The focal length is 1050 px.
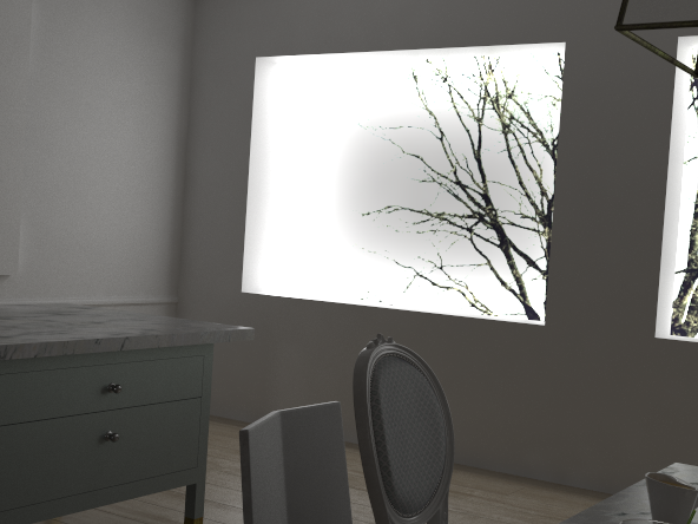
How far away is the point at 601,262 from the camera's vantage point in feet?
14.9

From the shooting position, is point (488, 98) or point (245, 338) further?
point (488, 98)

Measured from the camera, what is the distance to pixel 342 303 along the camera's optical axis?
527cm

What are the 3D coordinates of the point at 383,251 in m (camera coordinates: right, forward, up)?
(0.19, 5.62, 0.05)

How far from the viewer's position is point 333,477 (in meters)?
1.84

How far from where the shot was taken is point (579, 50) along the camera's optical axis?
4.62 metres

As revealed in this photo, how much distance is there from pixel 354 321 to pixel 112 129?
1.59m

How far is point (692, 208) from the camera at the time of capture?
4.75m

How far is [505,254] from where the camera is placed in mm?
5239

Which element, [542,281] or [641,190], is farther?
[542,281]

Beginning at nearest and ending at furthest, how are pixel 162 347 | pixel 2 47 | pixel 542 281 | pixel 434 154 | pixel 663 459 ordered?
pixel 162 347, pixel 663 459, pixel 2 47, pixel 542 281, pixel 434 154

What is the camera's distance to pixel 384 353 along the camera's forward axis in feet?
7.27

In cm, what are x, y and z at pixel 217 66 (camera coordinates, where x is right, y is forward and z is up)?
(-72, 574, 107)

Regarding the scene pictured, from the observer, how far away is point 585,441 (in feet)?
15.0

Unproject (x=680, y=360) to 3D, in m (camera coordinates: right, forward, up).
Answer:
(1.38, 4.36, -0.41)

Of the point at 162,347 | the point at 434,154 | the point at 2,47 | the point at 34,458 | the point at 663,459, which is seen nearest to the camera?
the point at 34,458

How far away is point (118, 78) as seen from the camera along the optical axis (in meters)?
5.38

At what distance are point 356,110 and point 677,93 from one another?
73.6 inches

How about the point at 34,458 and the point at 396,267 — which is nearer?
the point at 34,458

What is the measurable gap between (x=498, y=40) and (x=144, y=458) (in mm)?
2708

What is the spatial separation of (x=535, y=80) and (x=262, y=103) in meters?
1.48

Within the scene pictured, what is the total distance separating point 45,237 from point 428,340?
75.5 inches

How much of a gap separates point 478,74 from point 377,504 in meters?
3.62
